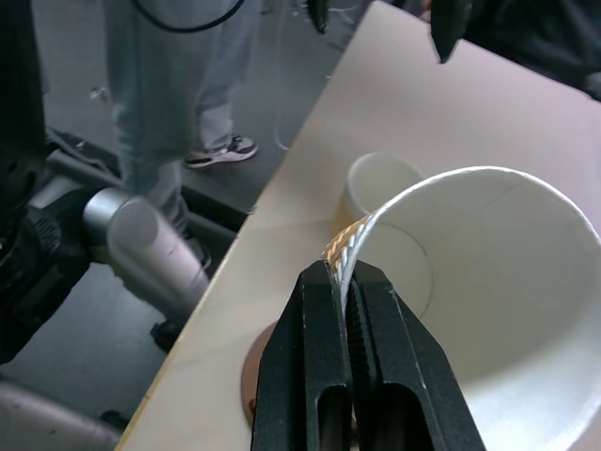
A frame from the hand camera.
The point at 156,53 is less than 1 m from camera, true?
Yep.
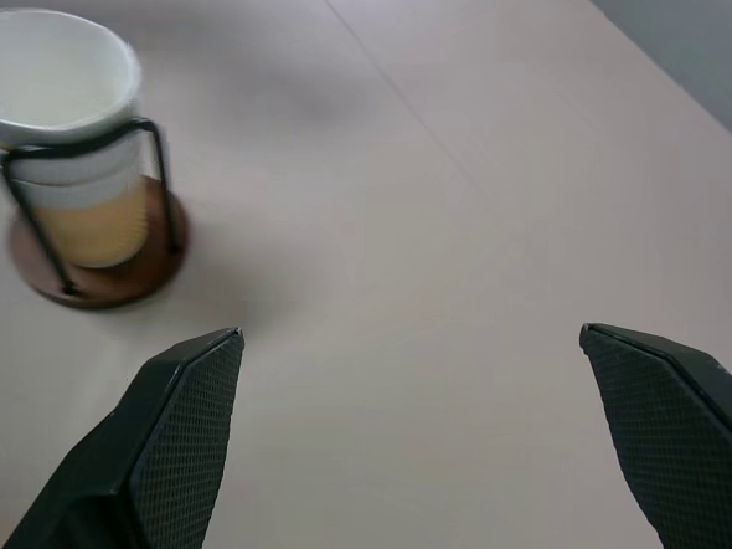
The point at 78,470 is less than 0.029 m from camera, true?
Nope.
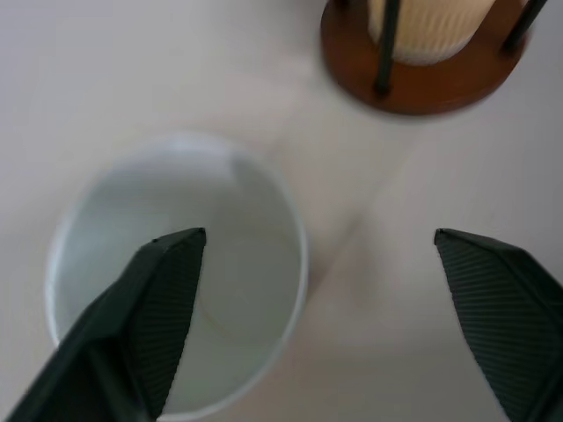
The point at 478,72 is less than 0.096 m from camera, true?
Nope.
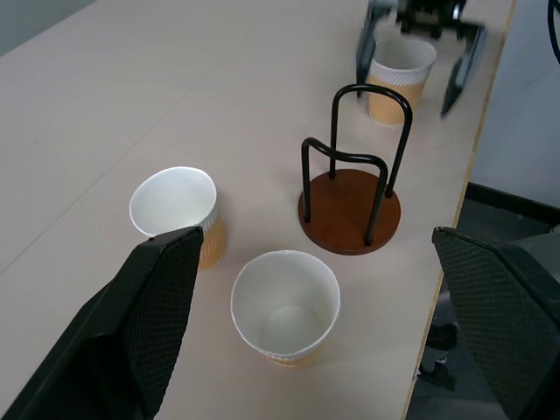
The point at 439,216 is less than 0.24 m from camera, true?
Nope.
